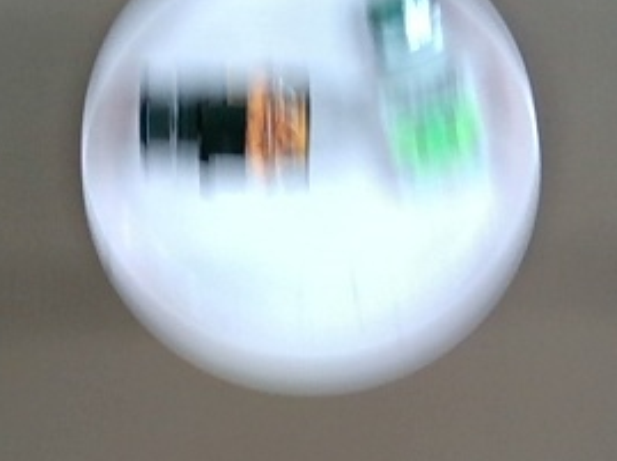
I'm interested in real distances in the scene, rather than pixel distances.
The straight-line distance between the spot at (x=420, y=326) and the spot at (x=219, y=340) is 9 centimeters.
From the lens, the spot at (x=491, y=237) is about 38 centimeters away.
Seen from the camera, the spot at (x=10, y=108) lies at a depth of 37 centimeters.
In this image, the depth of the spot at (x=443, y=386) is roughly 42 centimeters.
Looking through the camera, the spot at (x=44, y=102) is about 37 centimeters away.
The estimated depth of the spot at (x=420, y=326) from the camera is 40 centimeters.
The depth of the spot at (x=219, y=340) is 40 centimeters.
